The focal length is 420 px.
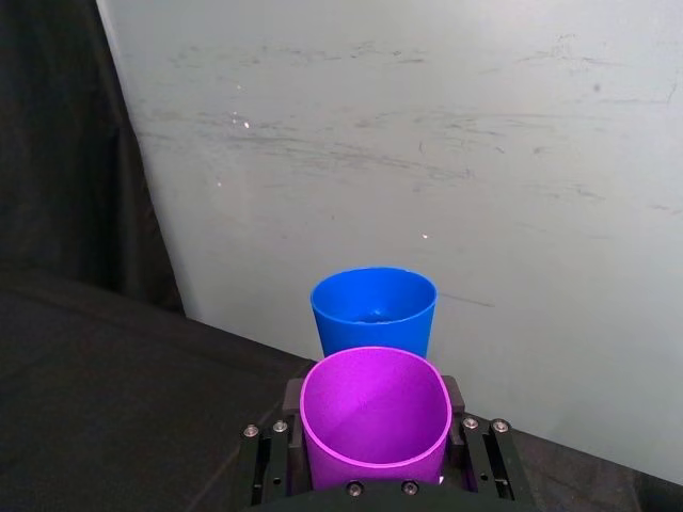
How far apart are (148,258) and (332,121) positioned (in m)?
0.514

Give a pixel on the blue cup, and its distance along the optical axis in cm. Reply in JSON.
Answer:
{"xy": [374, 307], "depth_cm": 23.6}

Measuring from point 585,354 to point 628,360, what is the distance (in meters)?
0.048

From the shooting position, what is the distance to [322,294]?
218 millimetres

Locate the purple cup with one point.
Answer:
(372,417)

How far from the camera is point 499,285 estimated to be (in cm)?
58.6

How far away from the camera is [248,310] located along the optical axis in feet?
2.951

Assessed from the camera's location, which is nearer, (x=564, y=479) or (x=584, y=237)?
(x=564, y=479)

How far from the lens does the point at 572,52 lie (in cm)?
43.9

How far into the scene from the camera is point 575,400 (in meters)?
0.598

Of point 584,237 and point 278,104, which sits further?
point 278,104

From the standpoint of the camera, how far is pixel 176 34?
0.696 m

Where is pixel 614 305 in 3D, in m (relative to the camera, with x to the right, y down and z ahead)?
(0.341, 0.061, 0.519)

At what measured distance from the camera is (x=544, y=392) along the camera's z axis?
2.028 ft

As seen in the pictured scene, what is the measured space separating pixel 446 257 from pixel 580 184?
0.196 metres

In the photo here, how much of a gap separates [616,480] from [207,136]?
0.736m

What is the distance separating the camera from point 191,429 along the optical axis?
358mm

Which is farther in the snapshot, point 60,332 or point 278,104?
point 278,104

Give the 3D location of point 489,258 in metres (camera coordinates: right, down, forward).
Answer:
(0.204, 0.003, 0.577)
